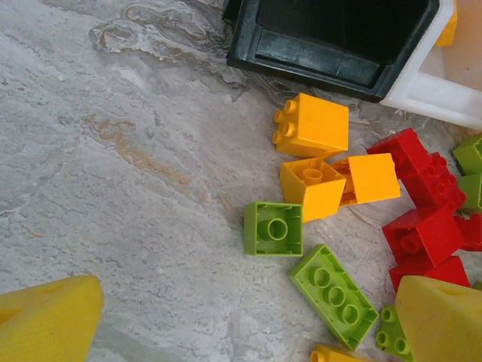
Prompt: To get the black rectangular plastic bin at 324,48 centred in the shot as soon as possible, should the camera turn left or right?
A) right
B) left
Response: A

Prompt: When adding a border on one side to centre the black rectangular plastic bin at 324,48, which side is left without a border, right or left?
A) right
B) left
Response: B

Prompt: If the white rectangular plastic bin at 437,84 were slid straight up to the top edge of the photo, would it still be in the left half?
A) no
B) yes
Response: A

